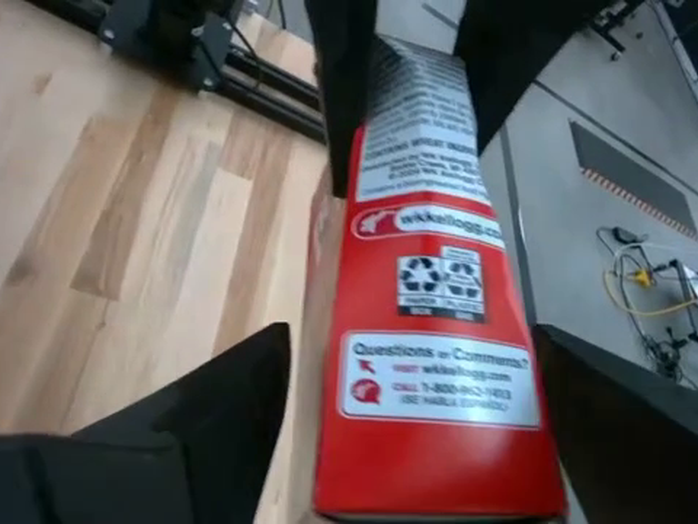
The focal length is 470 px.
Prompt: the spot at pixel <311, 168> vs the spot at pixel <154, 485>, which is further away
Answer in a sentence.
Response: Checking the spot at pixel <311, 168> against the spot at pixel <154, 485>, the farther from the camera turns out to be the spot at pixel <311, 168>.

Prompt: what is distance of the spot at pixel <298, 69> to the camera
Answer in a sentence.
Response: As far as I can tell, the spot at pixel <298, 69> is 68.1 cm from the camera.

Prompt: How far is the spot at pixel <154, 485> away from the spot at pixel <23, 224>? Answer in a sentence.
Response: Taking depth into account, the spot at pixel <154, 485> and the spot at pixel <23, 224> are 45.1 cm apart.

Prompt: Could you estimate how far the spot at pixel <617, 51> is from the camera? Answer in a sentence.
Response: The z-distance from the camera to the spot at pixel <617, 51> is 468.8 cm.

